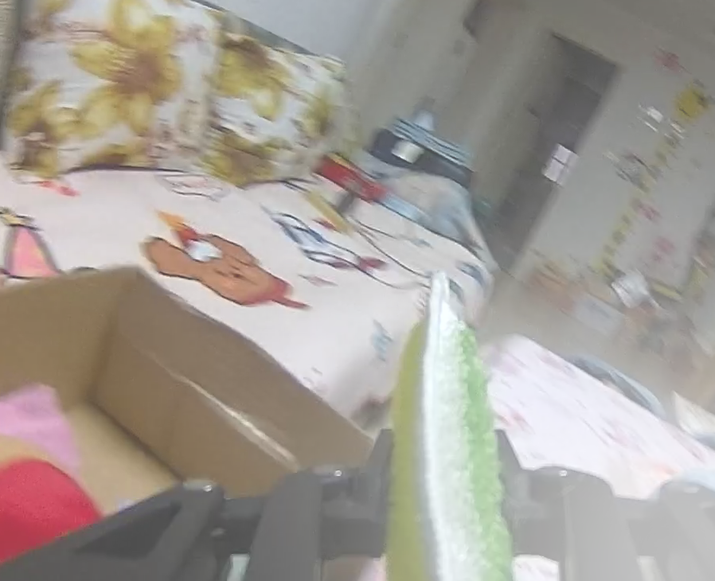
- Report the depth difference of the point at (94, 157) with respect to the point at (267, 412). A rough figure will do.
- 576 mm
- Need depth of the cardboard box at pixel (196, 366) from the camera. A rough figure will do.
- 306 mm
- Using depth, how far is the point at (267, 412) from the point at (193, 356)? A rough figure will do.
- 50 mm
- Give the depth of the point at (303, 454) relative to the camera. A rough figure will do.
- 289 mm
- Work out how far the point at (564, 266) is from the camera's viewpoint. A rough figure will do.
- 3814 mm
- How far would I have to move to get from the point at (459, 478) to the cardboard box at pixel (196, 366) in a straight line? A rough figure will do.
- 230 mm
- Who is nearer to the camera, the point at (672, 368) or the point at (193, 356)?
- the point at (193, 356)
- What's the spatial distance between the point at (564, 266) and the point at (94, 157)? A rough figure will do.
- 3446 mm
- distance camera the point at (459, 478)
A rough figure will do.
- 101 mm
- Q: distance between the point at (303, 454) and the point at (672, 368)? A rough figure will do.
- 3867 mm
